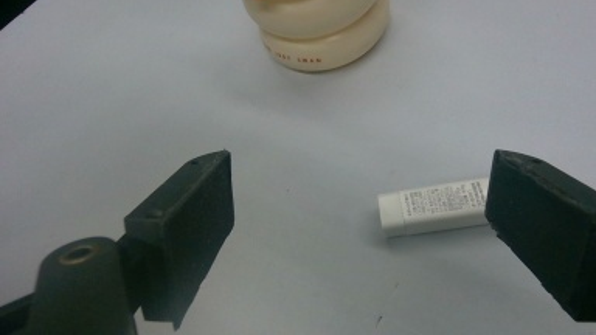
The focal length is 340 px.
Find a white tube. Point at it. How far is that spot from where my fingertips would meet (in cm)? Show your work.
Where the fingertips would meet: pixel (355, 167), depth ≈ 11.2 cm
White tube: pixel (440, 207), depth ≈ 16.6 cm
Forward = object depth − fingertip depth = 16.6 − 11.2 = 5.4 cm
Right of the fingertips ≈ 4.6 cm
Down from the fingertips ≈ 2.3 cm
Straight-line distance = √(forward² + right² + down²) = √(5.4² + 4.6² + 2.3²) = 7.5 cm
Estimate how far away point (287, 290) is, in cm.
18.2
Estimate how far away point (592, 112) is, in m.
0.196
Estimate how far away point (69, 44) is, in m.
0.355
